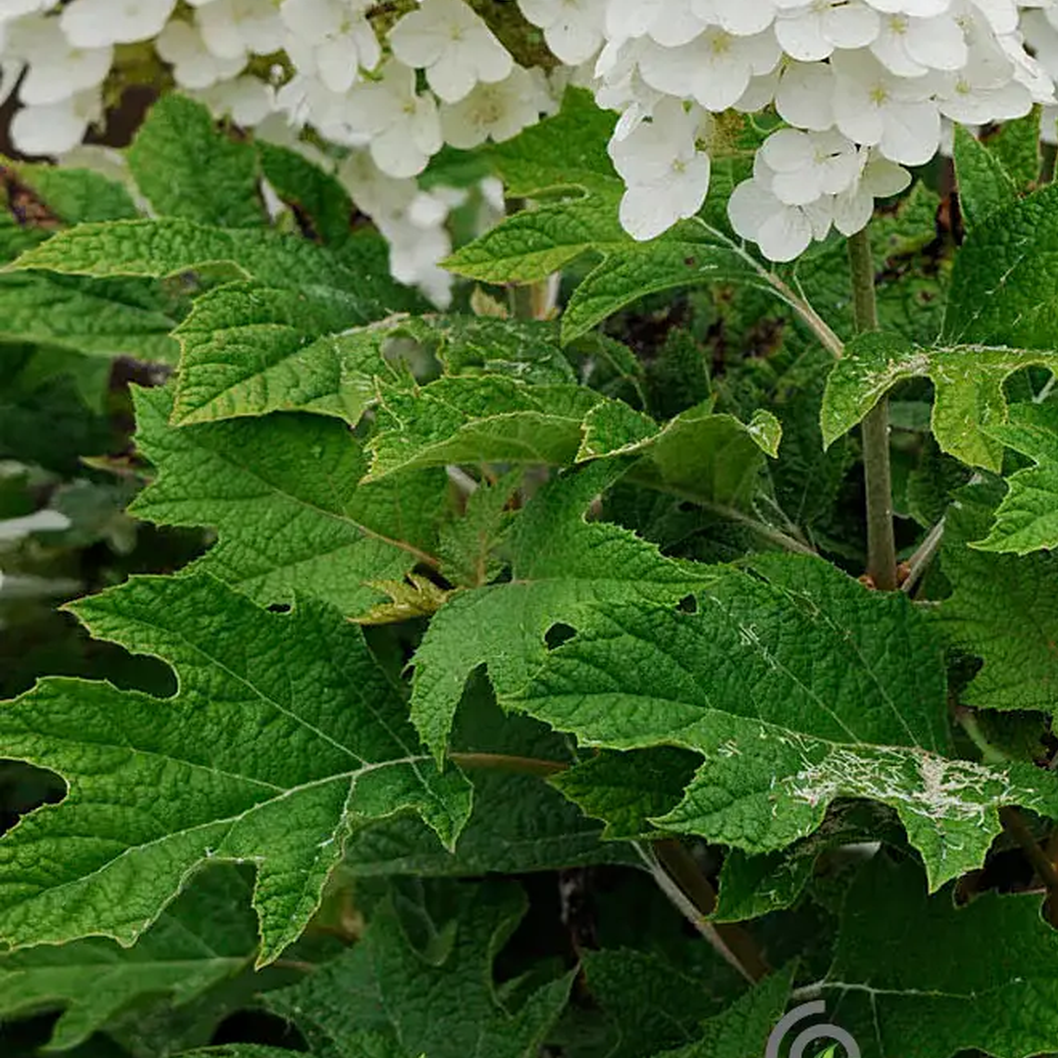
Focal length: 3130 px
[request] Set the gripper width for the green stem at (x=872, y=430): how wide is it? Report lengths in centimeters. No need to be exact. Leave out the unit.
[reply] 1
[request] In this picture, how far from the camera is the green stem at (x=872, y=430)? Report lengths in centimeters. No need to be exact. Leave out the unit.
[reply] 107
